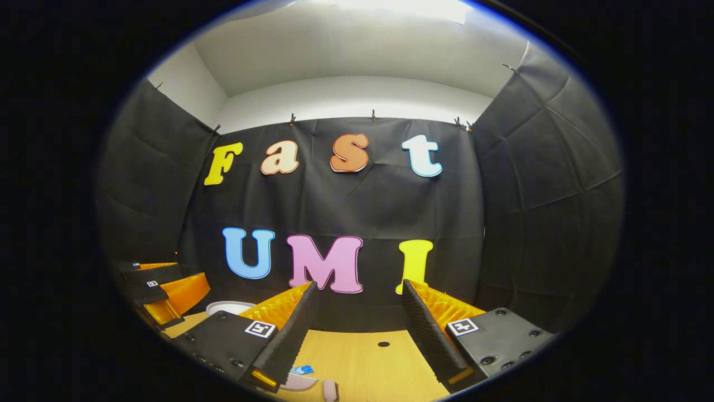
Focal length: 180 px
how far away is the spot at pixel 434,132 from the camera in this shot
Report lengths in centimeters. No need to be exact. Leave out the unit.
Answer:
115
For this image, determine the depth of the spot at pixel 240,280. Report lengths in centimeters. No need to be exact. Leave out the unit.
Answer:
86
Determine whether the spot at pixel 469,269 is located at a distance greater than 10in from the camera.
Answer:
Yep.
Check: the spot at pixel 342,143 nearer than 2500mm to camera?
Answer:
Yep.
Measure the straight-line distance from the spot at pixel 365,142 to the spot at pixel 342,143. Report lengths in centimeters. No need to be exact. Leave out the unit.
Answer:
15
